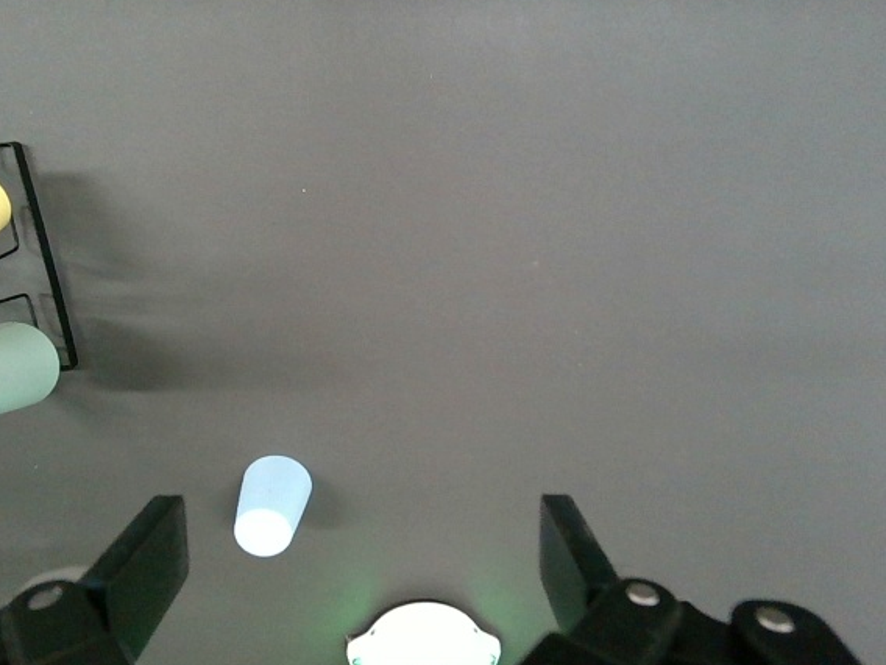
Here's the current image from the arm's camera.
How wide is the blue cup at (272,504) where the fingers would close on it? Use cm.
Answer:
6.7 cm
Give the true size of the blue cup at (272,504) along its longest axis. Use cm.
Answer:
10.5 cm
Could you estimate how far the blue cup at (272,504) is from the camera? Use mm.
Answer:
596 mm
